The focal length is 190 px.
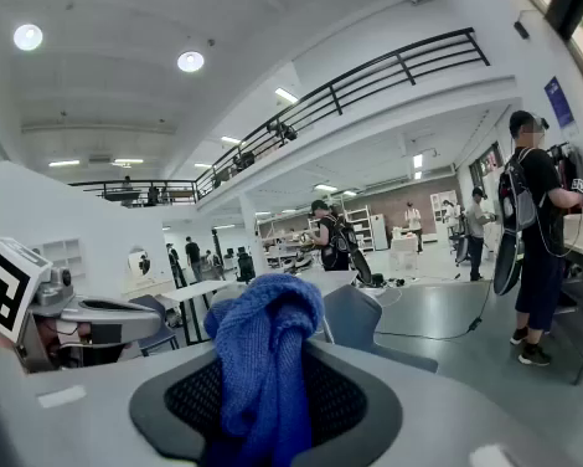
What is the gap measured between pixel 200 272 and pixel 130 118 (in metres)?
5.45

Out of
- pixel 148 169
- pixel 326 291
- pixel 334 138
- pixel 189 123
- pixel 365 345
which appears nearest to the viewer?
pixel 365 345

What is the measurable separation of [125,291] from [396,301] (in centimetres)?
447.5

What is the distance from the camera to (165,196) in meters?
5.26

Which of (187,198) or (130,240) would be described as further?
(187,198)

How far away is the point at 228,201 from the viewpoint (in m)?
4.84

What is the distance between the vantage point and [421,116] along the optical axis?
2.11 m

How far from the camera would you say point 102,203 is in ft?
8.27

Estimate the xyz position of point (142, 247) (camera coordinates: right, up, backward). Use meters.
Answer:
(-3.016, -0.231, -3.090)

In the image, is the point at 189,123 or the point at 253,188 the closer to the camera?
the point at 253,188

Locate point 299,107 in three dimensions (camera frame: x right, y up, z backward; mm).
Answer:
(198, 2484, -3373)

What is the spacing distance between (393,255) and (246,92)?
5508mm

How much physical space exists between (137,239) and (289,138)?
3.72 m

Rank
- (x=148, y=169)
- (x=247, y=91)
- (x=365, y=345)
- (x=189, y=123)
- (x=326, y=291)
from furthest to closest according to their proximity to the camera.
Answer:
1. (x=148, y=169)
2. (x=189, y=123)
3. (x=247, y=91)
4. (x=326, y=291)
5. (x=365, y=345)

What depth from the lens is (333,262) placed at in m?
2.14

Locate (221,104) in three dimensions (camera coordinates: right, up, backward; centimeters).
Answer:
(-181.8, 356.0, -441.1)

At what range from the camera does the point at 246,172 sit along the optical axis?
4.04m

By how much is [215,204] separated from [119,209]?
8.402 ft

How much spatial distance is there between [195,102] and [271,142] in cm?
317.9

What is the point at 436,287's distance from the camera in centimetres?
248.8

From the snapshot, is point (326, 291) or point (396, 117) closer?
point (326, 291)

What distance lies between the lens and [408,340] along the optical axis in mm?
1416

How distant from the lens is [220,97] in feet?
14.01
